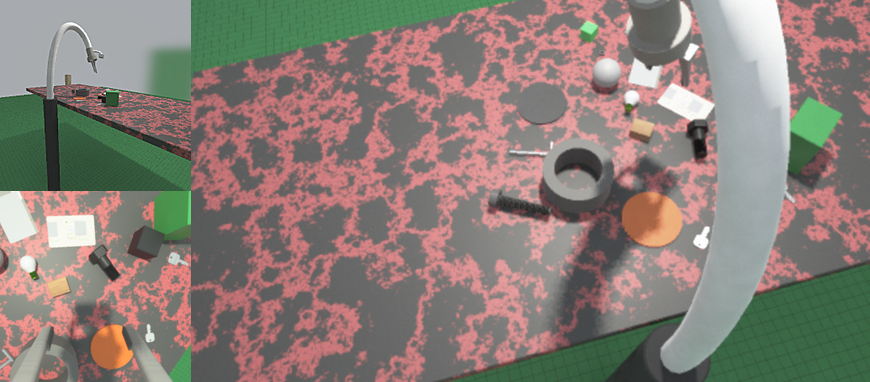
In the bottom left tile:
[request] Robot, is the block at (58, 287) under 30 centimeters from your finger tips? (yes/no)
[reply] Yes
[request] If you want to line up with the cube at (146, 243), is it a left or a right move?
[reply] right
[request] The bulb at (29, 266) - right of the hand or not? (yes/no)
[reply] No
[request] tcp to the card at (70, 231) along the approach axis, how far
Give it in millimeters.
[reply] 218
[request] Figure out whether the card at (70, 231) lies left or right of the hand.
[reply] left
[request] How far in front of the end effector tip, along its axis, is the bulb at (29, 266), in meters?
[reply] 0.165
